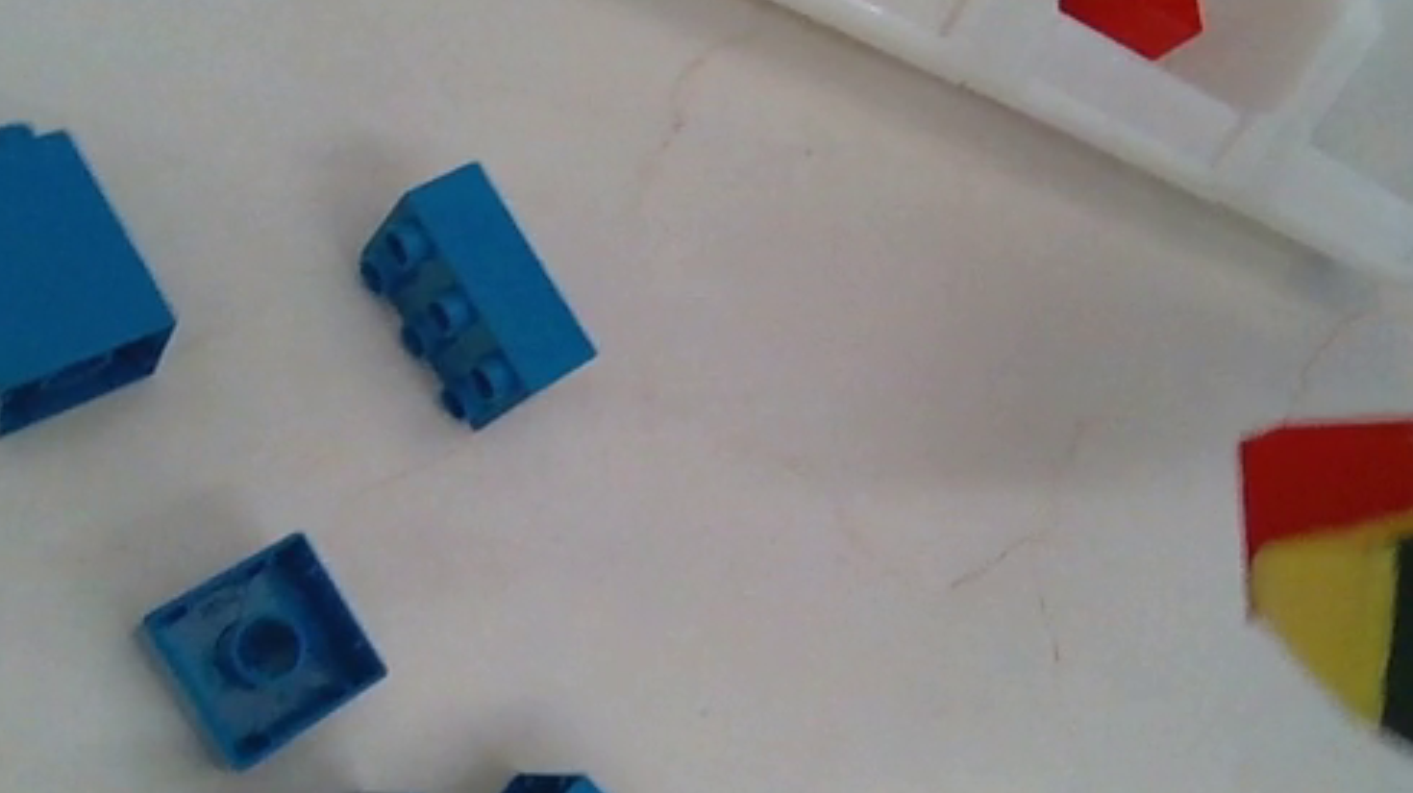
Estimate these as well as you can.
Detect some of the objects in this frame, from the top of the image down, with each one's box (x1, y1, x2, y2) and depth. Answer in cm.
- blue toy brick: [360, 161, 594, 430], 22.7 cm
- blue toy brick: [141, 533, 386, 770], 20.5 cm

